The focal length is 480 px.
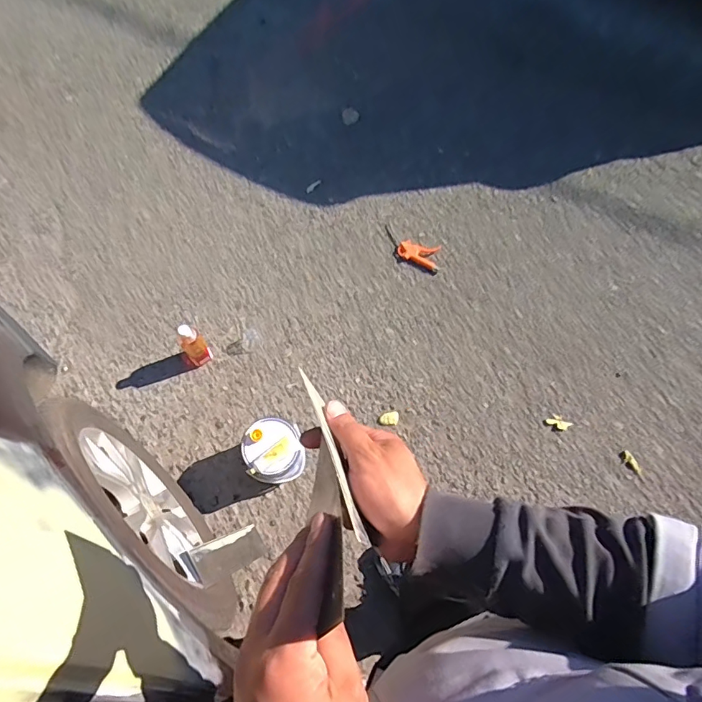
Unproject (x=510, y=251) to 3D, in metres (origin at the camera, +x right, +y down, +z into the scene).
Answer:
(0.555, -0.345, 1.696)

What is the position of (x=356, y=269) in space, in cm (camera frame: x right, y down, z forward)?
(1.9, -27.8, 166.1)

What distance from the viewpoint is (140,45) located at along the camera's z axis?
2.053 meters

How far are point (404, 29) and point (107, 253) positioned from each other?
1.471 meters

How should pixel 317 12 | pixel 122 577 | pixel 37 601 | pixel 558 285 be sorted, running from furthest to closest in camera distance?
pixel 317 12, pixel 558 285, pixel 122 577, pixel 37 601

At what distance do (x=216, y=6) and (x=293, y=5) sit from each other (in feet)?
1.137

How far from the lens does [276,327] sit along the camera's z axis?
1558mm

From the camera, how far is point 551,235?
1.699 metres

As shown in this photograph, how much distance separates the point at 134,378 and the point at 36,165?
0.975m

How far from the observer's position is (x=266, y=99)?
6.380 ft

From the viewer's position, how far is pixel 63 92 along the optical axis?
1.940 meters

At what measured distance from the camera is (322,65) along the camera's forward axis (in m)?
1.967

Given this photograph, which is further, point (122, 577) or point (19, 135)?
point (19, 135)

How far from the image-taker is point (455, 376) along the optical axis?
1.504 m

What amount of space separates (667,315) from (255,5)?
7.137 feet

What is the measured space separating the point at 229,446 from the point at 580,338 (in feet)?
3.807

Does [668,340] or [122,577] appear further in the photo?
[668,340]

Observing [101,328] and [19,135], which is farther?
[19,135]

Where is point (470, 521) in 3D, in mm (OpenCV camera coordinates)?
(88, 126, 348)

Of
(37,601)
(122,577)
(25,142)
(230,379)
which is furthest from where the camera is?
(25,142)

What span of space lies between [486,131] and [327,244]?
2.720ft

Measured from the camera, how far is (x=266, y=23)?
212.3 cm

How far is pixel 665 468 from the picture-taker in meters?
1.391
